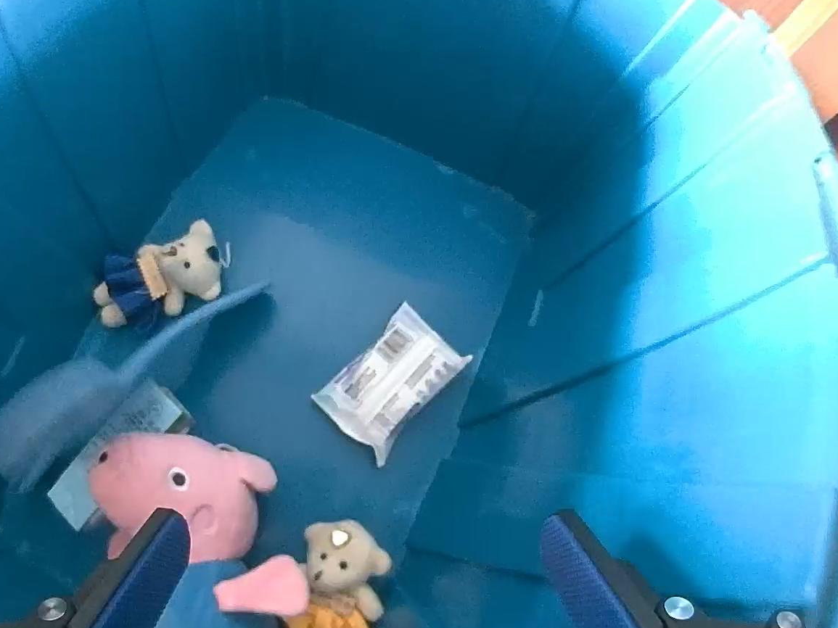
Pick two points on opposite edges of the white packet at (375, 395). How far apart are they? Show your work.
True size ≈ 10.1 cm
Endpoints: (345, 433), (431, 328)
Apparent size = sqrt((431 - 345)^2 + (433 - 328)^2) = 136 px
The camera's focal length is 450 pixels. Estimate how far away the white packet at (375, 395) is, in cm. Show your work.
Depth = focal length * true size / apparent size = 450 * 10.1 / 136 = 33.4 cm
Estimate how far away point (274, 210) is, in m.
0.347
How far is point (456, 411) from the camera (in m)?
0.329
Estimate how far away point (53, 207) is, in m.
0.215
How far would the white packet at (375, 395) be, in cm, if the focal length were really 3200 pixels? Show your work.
Depth = focal length * true size / apparent size = 3200 * 10.1 / 136 = 237.6 cm
